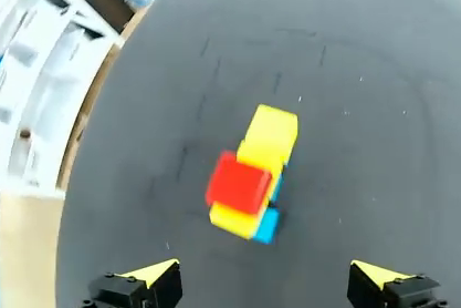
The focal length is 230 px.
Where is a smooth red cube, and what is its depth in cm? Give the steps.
Location: (239, 185)
Opposite edges: (212, 175), (264, 195)
Apparent span = √((264 − 212)² + (195 − 175)²) = 56 px
True span ≈ 3.1 cm
Depth = focal length × true span ÷ apparent span = 230 × 3.1 ÷ 56 = 12.7 cm
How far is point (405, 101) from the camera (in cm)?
23.9
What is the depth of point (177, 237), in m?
0.252
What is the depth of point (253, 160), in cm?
16.1
